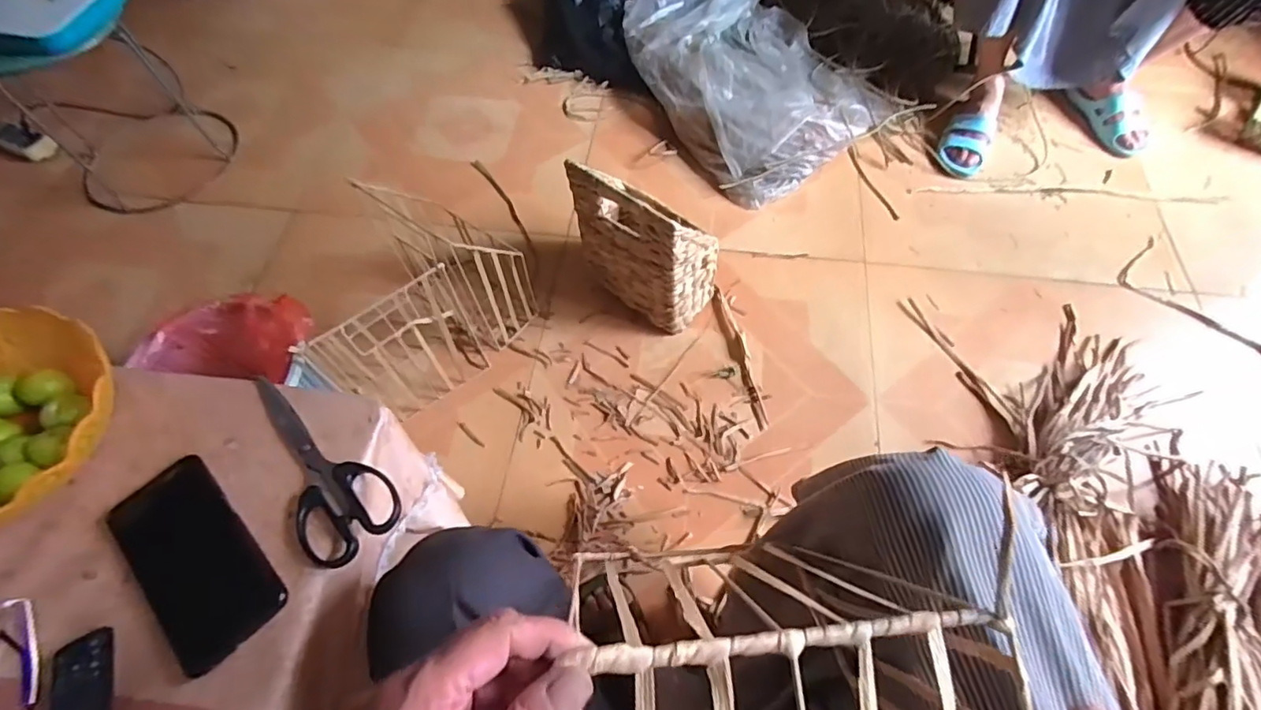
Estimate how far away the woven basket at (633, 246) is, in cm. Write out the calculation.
Opposite edges: (564, 168), (717, 267)
Physical size across the view ≈ 30.5 cm
Size in pixels = √((717 − 564)² + (267 − 168)²) = 182 px
Focal length ≈ 560 px
Distance = focal length × physical size ÷ size in pixels = 560 × 30.5 ÷ 182 = 93.8 cm
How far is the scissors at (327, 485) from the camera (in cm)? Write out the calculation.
Opposite edges: (268, 381), (319, 567)
Physical size across the view ≈ 16.0 cm
Size in pixels = √((319 − 268)² + (567 − 381)²) = 193 px
Distance = focal length × physical size ÷ size in pixels = 560 × 16.0 ÷ 193 = 46.4 cm
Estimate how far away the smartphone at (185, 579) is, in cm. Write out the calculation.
Opposite edges: (140, 487), (241, 644)
Physical size across the view ≈ 14.3 cm
Size in pixels = √((241 − 140)² + (644 − 487)²) = 187 px
Distance = focal length × physical size ÷ size in pixels = 560 × 14.3 ÷ 187 = 42.8 cm
